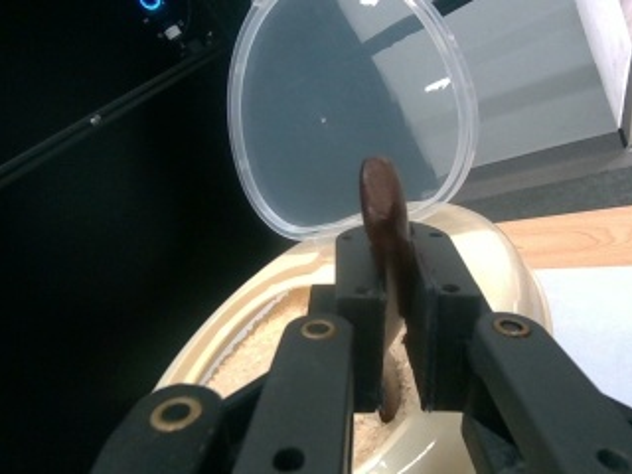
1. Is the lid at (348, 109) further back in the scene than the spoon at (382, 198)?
yes
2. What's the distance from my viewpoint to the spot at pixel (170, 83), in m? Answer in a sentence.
Seen from the camera, the spot at pixel (170, 83) lies at a depth of 1.238 meters.
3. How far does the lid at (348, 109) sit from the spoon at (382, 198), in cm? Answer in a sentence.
In the real scene, the spoon at (382, 198) and the lid at (348, 109) are separated by 13.3 centimeters, point to point.
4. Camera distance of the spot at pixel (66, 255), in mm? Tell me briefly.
The spot at pixel (66, 255) sits 1067 millimeters from the camera.
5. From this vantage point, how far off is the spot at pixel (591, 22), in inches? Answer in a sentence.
The spot at pixel (591, 22) lies at roughly 50.5 inches from the camera.
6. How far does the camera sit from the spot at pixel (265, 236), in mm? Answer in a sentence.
The spot at pixel (265, 236) is at a depth of 1417 millimeters.
